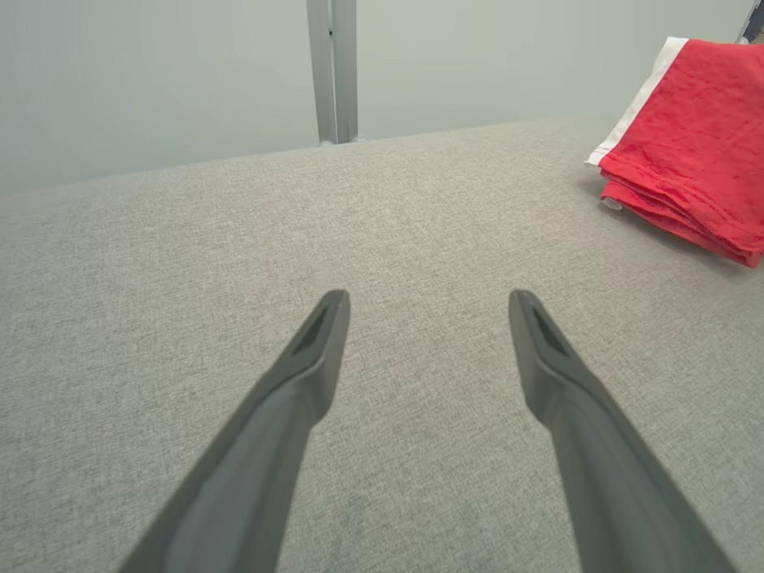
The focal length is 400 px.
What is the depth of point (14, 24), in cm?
43.8
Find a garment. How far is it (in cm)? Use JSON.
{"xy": [744, 139], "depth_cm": 29.2}
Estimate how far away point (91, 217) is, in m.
0.288
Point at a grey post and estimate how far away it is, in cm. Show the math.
Pixel: (326, 77)
Endpoints: (313, 71), (356, 71)
Size in pixels = 356 - 313 = 43 px
Real size: about 7.1 cm
Distance = focal length * real size / size in pixels = 400 * 7.1 / 43 = 66.0 cm
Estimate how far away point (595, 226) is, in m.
0.325
